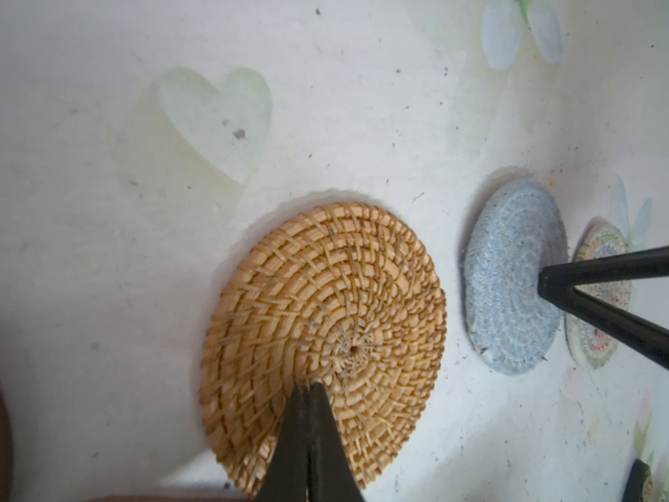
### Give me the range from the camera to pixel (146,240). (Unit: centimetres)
7.3

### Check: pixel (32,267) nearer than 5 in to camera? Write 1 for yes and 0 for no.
1

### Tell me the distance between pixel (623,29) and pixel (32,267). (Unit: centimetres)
39.5

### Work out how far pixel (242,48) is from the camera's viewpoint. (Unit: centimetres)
8.4

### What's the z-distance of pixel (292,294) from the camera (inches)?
3.7

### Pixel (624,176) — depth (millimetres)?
265

